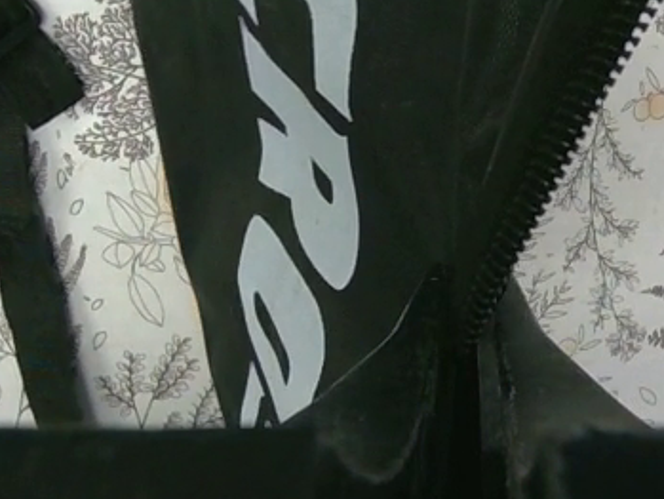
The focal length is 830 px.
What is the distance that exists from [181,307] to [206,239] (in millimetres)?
42

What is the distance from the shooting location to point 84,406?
307 mm

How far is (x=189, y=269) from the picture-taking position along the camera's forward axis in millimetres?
292

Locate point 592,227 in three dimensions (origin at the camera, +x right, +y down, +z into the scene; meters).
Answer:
(0.103, -0.008, 0.315)

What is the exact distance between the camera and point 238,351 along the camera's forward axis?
267 mm

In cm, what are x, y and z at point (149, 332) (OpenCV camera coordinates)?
(-6.1, 2.8, 30.2)

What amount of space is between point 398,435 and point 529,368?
0.02m

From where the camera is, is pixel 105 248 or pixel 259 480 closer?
pixel 259 480

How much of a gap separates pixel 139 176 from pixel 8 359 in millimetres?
76

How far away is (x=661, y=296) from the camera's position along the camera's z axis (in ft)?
1.09

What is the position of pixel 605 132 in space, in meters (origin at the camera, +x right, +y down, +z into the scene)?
(0.105, -0.045, 0.301)

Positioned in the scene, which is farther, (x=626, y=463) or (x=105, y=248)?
(x=105, y=248)

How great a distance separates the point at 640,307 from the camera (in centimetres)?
33.1

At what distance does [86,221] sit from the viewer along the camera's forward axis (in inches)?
11.19

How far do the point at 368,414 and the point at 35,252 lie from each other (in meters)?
0.22

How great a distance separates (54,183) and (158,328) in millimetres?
61

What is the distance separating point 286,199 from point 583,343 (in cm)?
18.7

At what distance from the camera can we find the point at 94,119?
27.3cm

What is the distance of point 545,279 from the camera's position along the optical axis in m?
0.32

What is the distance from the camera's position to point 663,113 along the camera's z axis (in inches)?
11.88
